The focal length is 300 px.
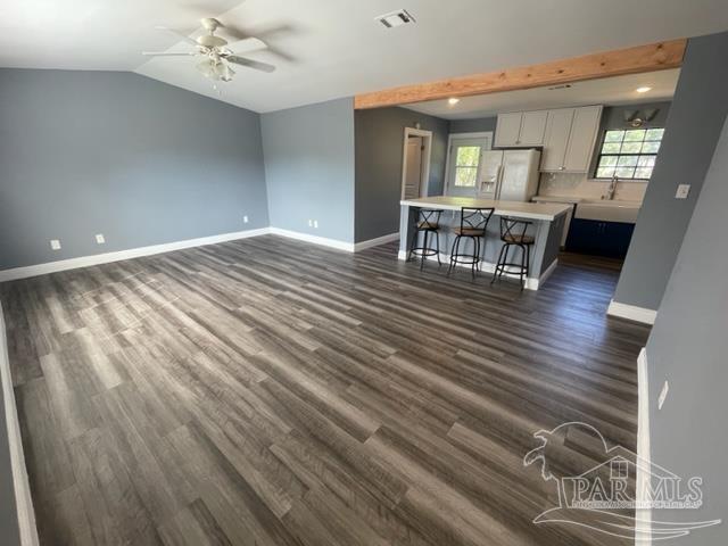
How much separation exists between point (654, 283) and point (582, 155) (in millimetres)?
3446

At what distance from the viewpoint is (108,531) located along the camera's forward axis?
1.29 meters

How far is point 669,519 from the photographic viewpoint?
1.07 meters

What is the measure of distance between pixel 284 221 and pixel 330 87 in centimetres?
295

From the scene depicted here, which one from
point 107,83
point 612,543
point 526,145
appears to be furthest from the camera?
point 526,145

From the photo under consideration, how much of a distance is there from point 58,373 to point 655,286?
5.32 meters

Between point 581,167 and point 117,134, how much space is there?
7777mm

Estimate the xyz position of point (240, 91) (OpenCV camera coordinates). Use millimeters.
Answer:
(-2080, -3057, 5051)

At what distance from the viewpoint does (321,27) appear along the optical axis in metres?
3.00

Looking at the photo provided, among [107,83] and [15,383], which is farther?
[107,83]

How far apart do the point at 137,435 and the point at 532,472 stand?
2228 mm

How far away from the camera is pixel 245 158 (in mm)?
6176

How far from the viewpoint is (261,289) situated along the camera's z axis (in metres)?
3.85

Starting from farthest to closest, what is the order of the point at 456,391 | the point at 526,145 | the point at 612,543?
the point at 526,145, the point at 456,391, the point at 612,543

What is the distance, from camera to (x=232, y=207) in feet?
20.3

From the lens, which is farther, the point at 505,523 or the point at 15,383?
the point at 15,383

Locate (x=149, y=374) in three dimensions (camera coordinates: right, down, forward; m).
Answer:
(-1.63, 0.77, 2.27)

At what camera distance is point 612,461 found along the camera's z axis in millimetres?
1645

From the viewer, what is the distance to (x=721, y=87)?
242 cm

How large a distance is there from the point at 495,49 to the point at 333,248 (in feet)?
12.4

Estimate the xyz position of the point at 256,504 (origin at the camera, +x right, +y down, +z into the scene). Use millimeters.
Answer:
(-503, 1083, 1402)

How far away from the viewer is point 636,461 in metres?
1.64

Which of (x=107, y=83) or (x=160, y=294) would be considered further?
(x=107, y=83)
